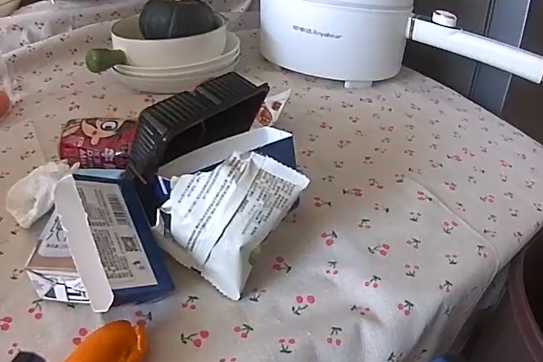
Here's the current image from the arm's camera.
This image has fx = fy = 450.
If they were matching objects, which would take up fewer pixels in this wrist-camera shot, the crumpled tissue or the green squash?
The green squash.
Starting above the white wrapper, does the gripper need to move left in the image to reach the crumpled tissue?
Yes.
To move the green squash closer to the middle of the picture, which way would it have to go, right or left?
Right.
